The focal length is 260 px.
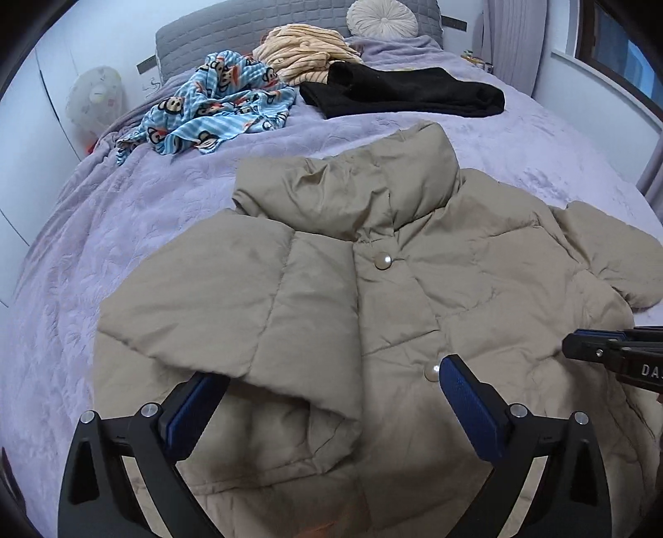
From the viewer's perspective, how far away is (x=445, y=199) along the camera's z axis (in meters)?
0.223

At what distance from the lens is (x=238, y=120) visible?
1.261 feet

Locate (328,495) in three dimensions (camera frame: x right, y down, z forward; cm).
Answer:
(-0.3, 13.0, 11.7)

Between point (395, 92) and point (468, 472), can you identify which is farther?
point (395, 92)

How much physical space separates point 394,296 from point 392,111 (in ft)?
1.291

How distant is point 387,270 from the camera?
213 mm

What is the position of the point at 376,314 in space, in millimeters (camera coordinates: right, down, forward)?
(32, 24, 191)

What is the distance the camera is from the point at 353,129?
352mm

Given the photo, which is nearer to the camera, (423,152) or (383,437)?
(383,437)

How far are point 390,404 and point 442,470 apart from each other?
0.059 m

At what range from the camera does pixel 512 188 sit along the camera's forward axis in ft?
0.789

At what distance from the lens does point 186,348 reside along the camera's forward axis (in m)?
0.101

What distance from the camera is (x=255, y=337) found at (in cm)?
11.7

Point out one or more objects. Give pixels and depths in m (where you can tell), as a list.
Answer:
- round cushion (381,18)
- bed (124,231): 0.294 m
- grey padded headboard (232,32)

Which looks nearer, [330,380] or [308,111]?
[330,380]

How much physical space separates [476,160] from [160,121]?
61.0cm

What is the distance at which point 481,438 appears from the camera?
6.5 centimetres

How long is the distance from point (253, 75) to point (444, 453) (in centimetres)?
77.9
